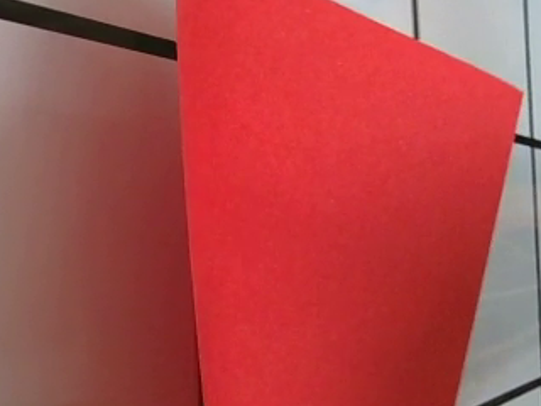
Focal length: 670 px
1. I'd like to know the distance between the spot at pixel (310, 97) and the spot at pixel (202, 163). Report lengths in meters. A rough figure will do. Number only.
0.03
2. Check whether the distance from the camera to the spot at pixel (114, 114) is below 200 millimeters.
yep
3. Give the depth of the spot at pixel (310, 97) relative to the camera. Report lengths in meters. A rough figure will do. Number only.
0.13
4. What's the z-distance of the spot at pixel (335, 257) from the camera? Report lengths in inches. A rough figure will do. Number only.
5
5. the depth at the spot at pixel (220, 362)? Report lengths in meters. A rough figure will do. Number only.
0.12
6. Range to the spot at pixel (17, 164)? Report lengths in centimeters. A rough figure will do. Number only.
11
